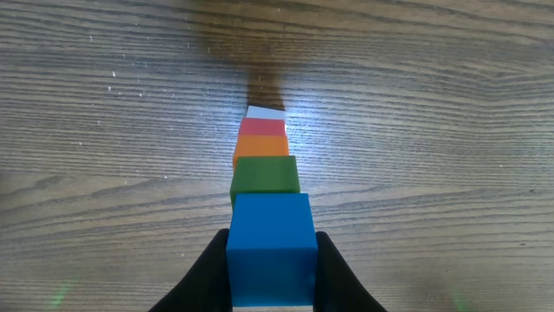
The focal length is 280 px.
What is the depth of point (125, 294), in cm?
28.1
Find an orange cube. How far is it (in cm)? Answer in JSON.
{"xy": [254, 146], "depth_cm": 13.8}
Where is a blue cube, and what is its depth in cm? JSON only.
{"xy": [272, 243], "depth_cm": 8.1}
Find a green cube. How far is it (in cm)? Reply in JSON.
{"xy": [266, 174], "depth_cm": 11.1}
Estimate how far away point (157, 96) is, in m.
0.190
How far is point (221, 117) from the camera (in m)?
0.197
